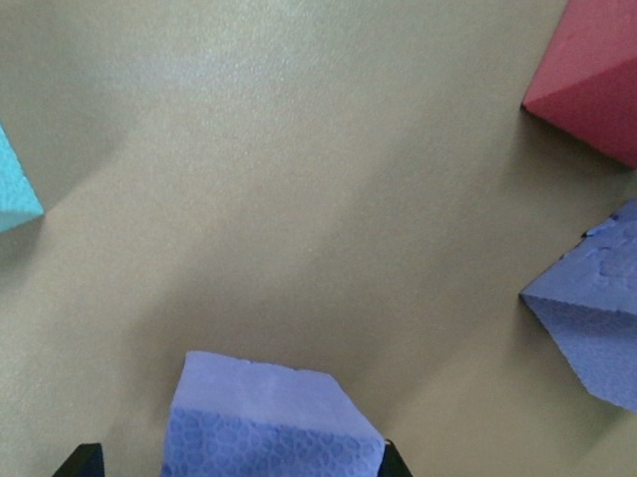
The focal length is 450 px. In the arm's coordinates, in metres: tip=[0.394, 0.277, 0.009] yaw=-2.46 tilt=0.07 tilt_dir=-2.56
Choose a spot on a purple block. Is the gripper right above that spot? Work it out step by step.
Purple block: at (259, 467)
Spot straight below the gripper: (237, 446)
Offset right in the image ≈ 0.005 m
Offset up in the image ≈ 0.018 m, ignoring height (the point only appears below the landing spot because of the viewpoint)
Image right, in the arm's axes = (cos(yaw), sin(yaw)) = (cos(-2.46), sin(-2.46)) = (-0.777, -0.630)
Image up, in the arm's axes = (-sin(yaw), cos(yaw)) = (0.630, -0.777)
Move = offset right * image right + offset up * image up = 0.005 * (-0.777, -0.630) + 0.018 * (0.630, -0.777) = (0.007, -0.017) m
New position = tip + move = (0.394, 0.277) + (0.007, -0.017) = (0.401, 0.260) m
Distance to move = sqrt(0.007^2 + (-0.017)^2) = 0.018 m
Lined up (within 0.02 m)? 0.018 < 0.02, so yes
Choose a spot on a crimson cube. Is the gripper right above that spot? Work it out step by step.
Crimson cube: at (592, 82)
Spot straight below the gripper: (237, 446)
Offset right in the image ≈ 0.117 m
Offset up in the image ≈ 0.124 m
Image right, in the arm's axes = (cos(yaw), sin(yaw)) = (cos(-2.46), sin(-2.46)) = (-0.777, -0.630)
Image up, in the arm's axes = (-sin(yaw), cos(yaw)) = (0.630, -0.777)
Move = offset right * image right + offset up * image up = 0.117 * (-0.777, -0.630) + 0.124 * (0.630, -0.777) = (-0.013, -0.170) m
New position = tip + move = (0.394, 0.277) + (-0.013, -0.170) = (0.381, 0.107) m
Distance to move = sqrt((-0.013)^2 + (-0.170)^2) = 0.170 m
Lined up (within 0.02 m)? 0.170 >= 0.02, so no
